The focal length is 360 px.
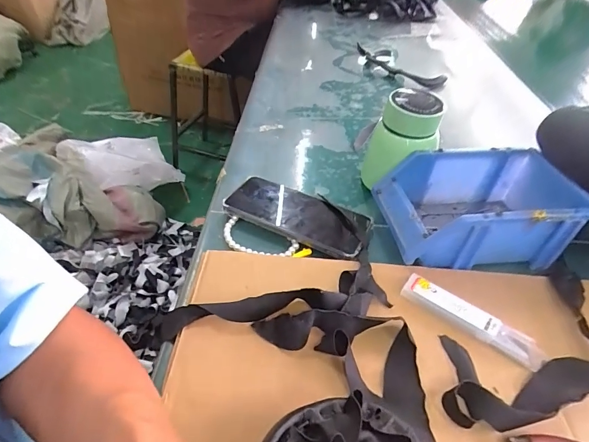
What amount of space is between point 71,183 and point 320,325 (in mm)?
1141

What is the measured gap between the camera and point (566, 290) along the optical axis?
0.362 meters

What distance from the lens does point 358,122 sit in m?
0.640

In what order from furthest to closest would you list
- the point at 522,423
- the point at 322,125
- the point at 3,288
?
1. the point at 322,125
2. the point at 522,423
3. the point at 3,288

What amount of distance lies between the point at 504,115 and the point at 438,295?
3.666ft

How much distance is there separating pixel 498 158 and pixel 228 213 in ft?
1.044

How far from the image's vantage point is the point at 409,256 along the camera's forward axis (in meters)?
0.369

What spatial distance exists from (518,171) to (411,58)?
0.675 metres

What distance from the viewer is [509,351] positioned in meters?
0.311

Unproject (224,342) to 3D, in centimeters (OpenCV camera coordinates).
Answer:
(-6.0, 10.4, 30.5)

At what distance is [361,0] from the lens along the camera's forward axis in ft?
4.051

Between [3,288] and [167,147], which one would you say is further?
[167,147]

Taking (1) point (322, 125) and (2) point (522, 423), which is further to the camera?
(1) point (322, 125)

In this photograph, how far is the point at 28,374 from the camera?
204 mm

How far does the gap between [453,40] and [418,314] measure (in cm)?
99.8

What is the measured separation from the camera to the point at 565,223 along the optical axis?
361 millimetres

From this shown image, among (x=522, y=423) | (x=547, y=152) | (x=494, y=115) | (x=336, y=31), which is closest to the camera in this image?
(x=522, y=423)

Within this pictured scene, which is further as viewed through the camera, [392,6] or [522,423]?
[392,6]

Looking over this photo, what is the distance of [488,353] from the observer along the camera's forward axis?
313 mm

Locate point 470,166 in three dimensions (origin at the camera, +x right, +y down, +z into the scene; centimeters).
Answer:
(20.4, -6.4, 44.4)

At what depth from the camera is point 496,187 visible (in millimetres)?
470

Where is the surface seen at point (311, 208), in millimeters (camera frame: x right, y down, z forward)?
(19, -15, 429)

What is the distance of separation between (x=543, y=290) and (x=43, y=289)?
43.1 centimetres
